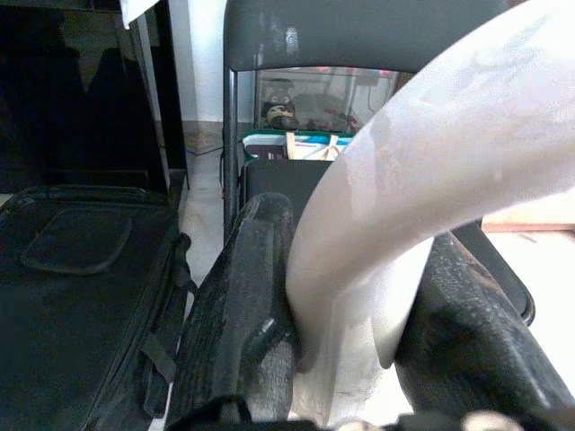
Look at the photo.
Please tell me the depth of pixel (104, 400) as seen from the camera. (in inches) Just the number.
20.3
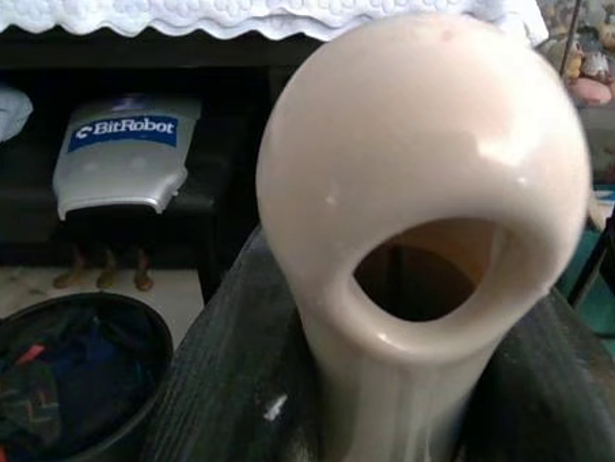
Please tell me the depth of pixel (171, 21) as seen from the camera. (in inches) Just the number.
25.3
